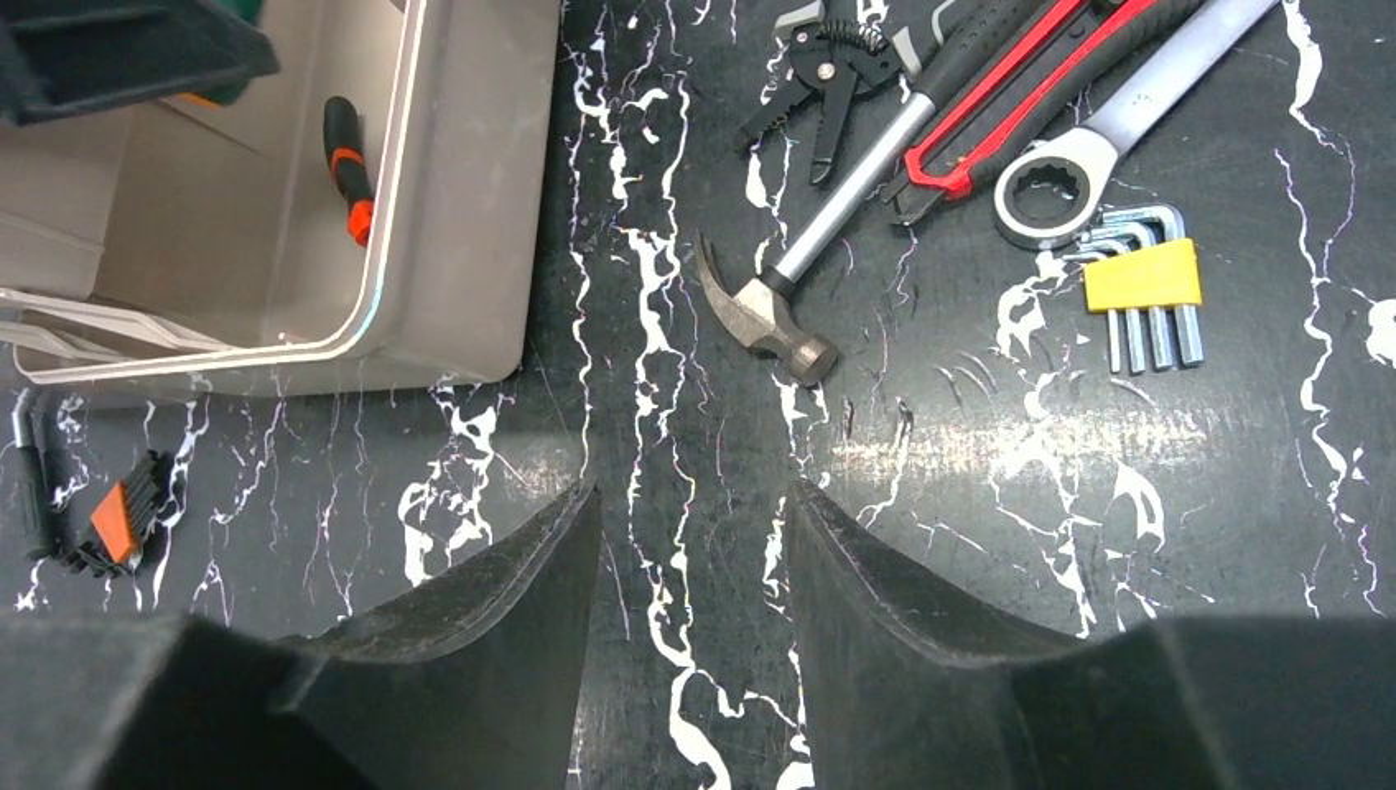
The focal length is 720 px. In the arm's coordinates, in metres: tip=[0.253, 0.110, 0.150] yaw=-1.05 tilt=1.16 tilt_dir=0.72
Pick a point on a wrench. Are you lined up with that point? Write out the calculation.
Wrench: pixel (1079, 157)
Spot straight below the gripper: (837, 531)
Gap right in the picture ~ 0.098 m
Gap up in the picture ~ 0.128 m
Picture right, in the arm's axes = (cos(yaw), sin(yaw)) = (cos(-1.05), sin(-1.05)) = (0.498, -0.867)
Picture up, in the arm's axes = (-sin(yaw), cos(yaw)) = (0.867, 0.498)
Move = gap right * picture right + gap up * picture up = 0.098 * (0.498, -0.867) + 0.128 * (0.867, 0.498) = (0.160, -0.021) m
Goal = tip + move = (0.253, 0.110) + (0.160, -0.021) = (0.413, 0.089) m
Distance to move = sqrt(0.160**2 + (-0.021)**2) = 0.161 m
Lined up (within 0.02 m)? 0.161 >= 0.02, so no
